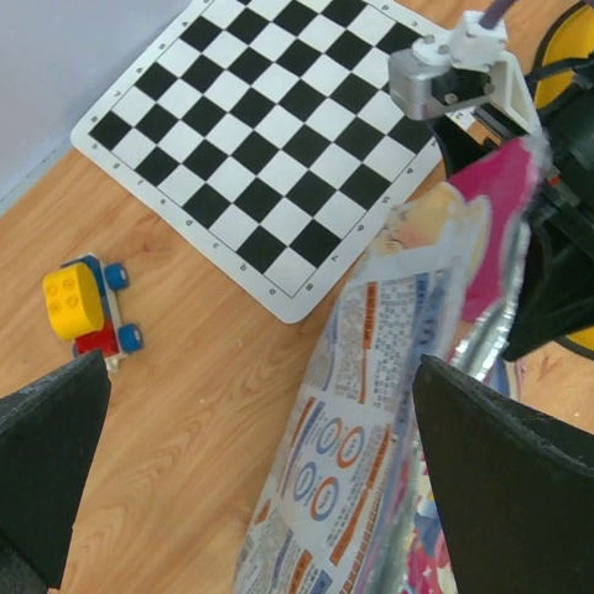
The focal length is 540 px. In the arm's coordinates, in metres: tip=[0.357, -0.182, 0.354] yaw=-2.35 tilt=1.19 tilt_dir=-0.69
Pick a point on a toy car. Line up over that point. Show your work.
Toy car: at (82, 285)
Going straight down, the gripper lands at: (339, 429)
Error right in the image: about -0.209 m
Error up in the image: about 0.115 m
Image right, in the arm's axes = (cos(yaw), sin(yaw)) = (cos(-2.35), sin(-2.35)) = (-0.703, -0.711)
Image up, in the arm's axes = (-sin(yaw), cos(yaw)) = (0.711, -0.703)
Move = error right * image right + error up * image up = -0.209 * (-0.703, -0.711) + 0.115 * (0.711, -0.703) = (0.229, 0.068) m
Target = tip + move = (0.357, -0.182) + (0.229, 0.068) = (0.586, -0.114) m
Distance to move = sqrt(0.229^2 + 0.068^2) = 0.239 m
Lined up before moving (within 0.02 m)? 0.239 >= 0.02, so no
